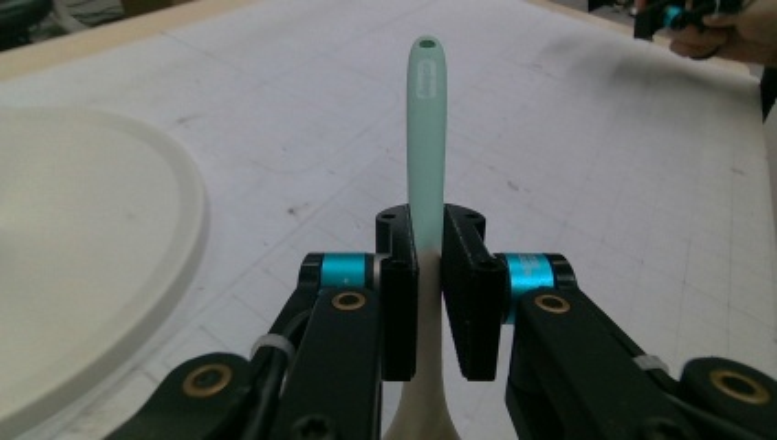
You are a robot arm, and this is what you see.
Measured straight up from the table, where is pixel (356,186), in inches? 0
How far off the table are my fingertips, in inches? 3
